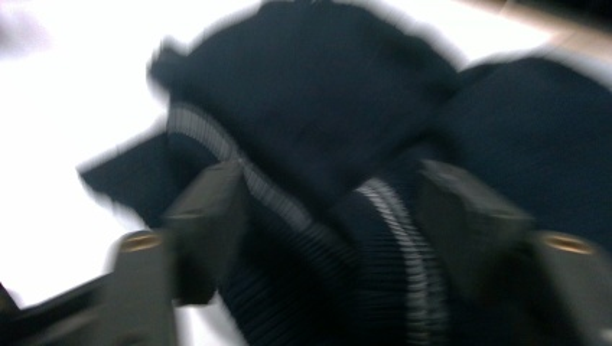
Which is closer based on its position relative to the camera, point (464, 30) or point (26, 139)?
point (26, 139)

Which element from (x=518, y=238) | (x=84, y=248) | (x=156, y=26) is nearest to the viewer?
(x=518, y=238)

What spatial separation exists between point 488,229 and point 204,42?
0.743ft

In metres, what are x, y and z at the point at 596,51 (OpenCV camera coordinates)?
(0.306, -0.128, 0.328)

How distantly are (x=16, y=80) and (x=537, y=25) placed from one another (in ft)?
1.633

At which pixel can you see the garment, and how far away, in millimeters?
[311,94], 202 millimeters

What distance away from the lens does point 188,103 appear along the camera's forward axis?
194 millimetres

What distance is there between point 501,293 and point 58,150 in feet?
0.728

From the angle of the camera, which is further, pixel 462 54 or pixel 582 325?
pixel 462 54

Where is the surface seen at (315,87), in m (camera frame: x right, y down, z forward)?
(0.006, -0.056, 0.205)

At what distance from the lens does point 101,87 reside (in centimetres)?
21.6

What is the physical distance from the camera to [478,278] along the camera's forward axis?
0.233 feet

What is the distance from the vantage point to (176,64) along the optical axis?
8.53 inches

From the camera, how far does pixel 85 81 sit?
8.59 inches

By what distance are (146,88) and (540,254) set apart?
236mm

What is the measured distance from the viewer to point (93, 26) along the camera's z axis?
0.263 m

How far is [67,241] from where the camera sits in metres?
0.152

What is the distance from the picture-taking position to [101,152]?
183 millimetres
